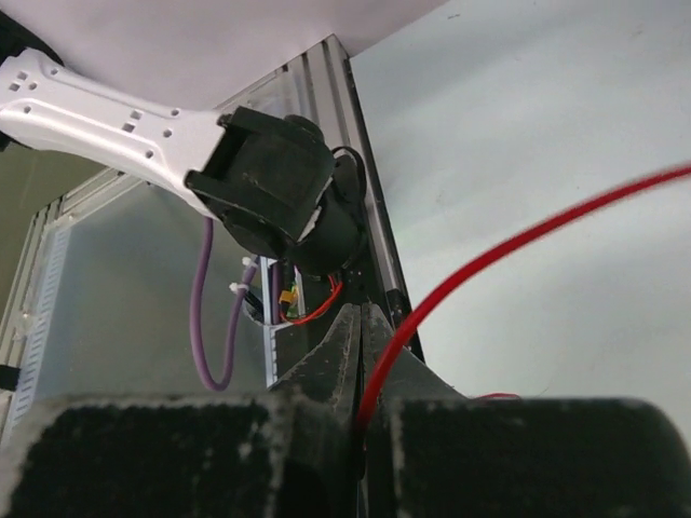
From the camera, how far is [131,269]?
1.853 ft

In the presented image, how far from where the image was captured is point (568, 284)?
299mm

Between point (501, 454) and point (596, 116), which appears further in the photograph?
point (596, 116)

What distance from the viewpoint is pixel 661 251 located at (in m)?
0.279

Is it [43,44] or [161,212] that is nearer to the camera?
[43,44]

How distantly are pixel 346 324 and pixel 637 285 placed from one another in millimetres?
239

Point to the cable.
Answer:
(434, 301)

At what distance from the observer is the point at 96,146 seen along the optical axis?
0.322 metres

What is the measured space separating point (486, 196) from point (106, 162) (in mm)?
285

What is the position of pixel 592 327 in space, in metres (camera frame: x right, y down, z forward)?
(0.153, 0.043, 0.281)

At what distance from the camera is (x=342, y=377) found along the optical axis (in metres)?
0.086

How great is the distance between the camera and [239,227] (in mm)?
305

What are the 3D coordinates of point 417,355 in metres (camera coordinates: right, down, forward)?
(0.052, 0.070, 0.334)

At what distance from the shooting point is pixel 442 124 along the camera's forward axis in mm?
416

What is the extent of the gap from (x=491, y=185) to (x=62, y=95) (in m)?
0.319

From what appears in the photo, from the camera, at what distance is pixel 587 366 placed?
27.3cm

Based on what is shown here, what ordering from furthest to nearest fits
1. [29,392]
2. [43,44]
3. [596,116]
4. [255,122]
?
[29,392], [43,44], [596,116], [255,122]

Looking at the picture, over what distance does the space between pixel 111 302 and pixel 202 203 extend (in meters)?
0.319
